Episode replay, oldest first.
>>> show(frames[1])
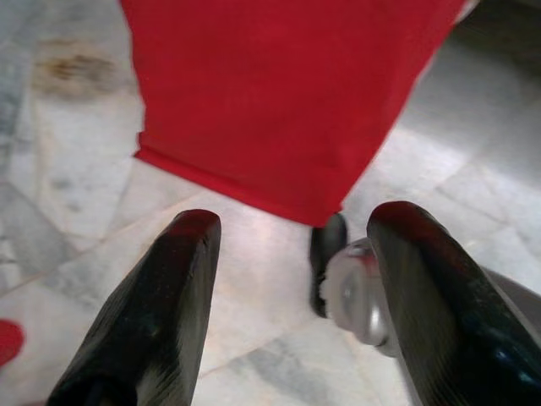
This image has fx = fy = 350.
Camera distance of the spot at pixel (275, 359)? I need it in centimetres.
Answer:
~63.5cm
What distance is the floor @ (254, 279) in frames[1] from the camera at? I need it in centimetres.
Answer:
~63.2cm
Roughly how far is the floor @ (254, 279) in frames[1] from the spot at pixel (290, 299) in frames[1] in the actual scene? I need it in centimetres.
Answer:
~7.6cm
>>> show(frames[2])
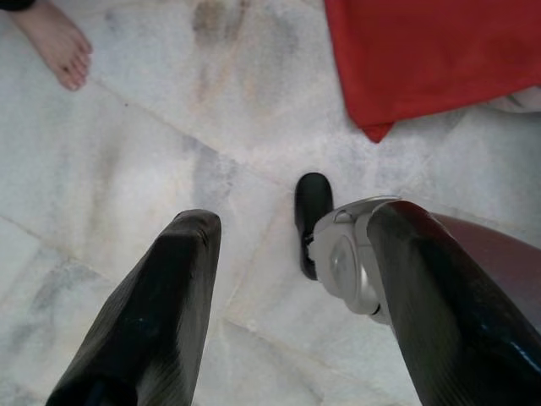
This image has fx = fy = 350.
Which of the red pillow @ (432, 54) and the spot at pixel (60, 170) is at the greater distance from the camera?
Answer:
The spot at pixel (60, 170)
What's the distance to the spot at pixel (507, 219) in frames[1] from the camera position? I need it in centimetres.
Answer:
~62.3cm
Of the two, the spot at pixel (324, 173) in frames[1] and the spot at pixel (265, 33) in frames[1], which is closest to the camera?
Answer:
The spot at pixel (265, 33) in frames[1]
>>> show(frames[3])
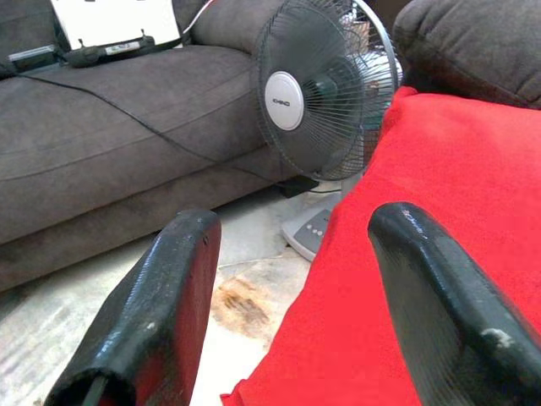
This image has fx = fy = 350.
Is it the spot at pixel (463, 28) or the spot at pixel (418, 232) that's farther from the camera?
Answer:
The spot at pixel (463, 28)
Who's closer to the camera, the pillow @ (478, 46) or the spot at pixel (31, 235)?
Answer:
The pillow @ (478, 46)
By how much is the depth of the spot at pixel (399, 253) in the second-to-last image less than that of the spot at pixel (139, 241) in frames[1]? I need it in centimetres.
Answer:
55.6cm
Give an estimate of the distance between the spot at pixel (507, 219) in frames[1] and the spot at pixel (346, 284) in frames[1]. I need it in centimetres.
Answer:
~46.7cm
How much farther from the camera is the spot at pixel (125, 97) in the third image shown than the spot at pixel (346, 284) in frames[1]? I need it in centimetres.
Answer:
35.2cm
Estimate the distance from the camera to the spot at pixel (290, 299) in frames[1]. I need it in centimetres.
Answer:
~63.1cm
